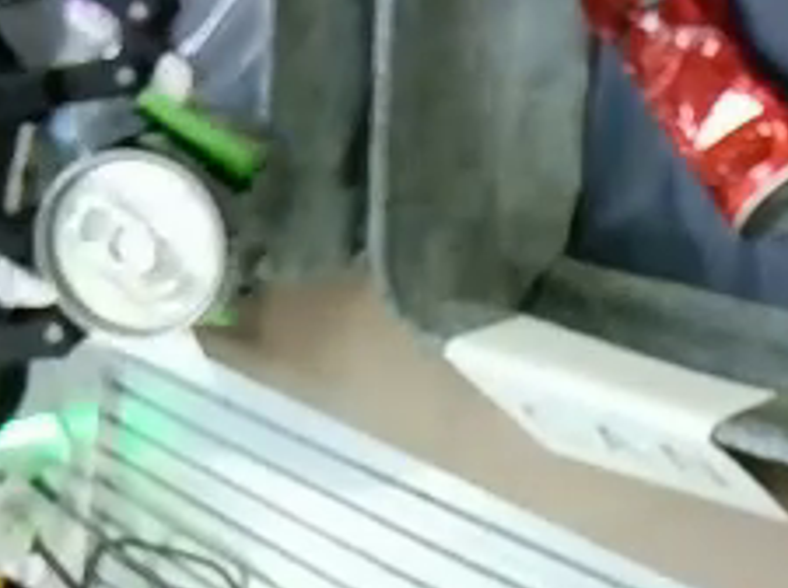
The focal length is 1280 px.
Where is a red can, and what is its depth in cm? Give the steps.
Position in the image: (765, 159)
Edges: (660, 121), (752, 57)
Span in the image = sqrt((752 - 660)**2 + (121 - 57)**2) = 112 px
True span ~ 4.3 cm
Distance from the camera = focal length * true span / span in the image = 1280 * 4.3 / 112 = 49.1 cm
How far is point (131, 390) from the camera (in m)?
1.035
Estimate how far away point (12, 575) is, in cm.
114.7
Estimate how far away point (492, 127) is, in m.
0.564
